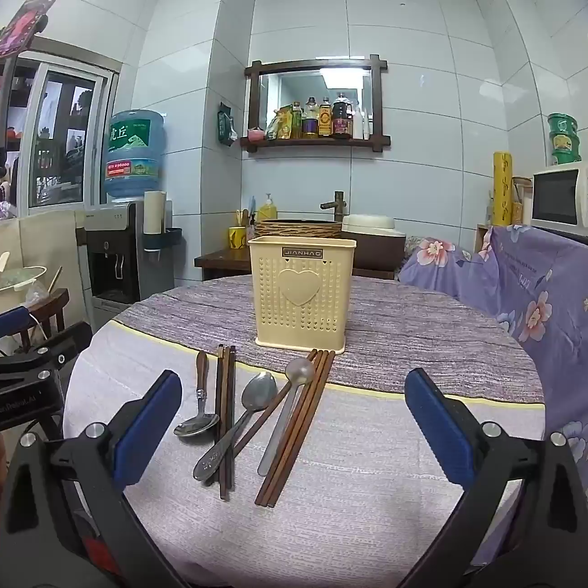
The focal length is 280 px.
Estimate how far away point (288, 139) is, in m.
1.22
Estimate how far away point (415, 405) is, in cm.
9.4
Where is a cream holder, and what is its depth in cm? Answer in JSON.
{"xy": [302, 299], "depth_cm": 37.1}
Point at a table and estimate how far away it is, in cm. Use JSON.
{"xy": [383, 520], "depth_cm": 13.9}
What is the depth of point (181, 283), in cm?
123.6
